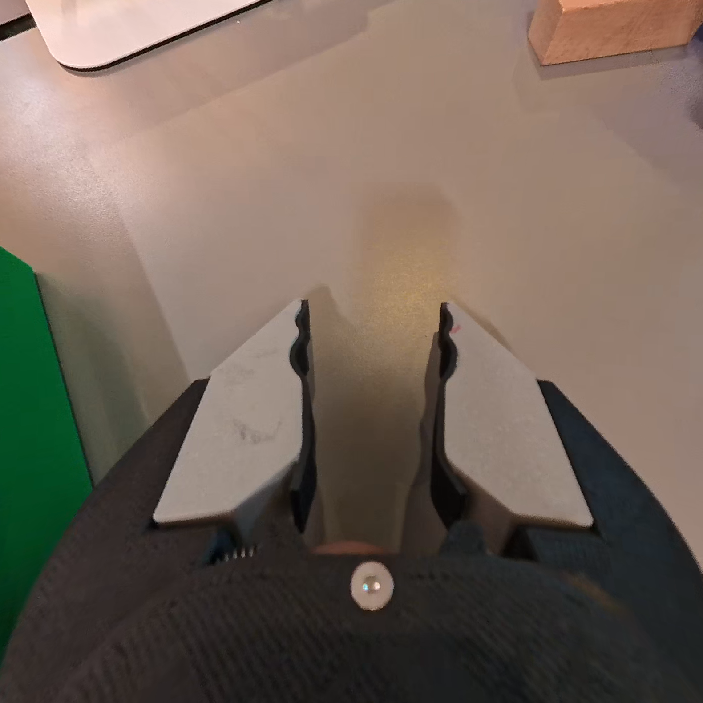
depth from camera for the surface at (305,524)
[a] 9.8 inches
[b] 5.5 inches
b
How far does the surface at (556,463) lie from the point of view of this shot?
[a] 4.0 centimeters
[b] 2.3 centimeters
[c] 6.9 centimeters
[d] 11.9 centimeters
c
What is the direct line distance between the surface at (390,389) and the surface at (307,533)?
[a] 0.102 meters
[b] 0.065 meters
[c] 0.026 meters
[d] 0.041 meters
b
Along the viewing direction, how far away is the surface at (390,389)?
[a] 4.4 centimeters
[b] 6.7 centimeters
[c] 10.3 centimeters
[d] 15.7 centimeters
d
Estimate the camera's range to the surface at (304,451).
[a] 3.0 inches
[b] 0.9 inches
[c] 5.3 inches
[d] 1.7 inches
a
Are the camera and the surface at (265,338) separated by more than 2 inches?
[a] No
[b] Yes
b
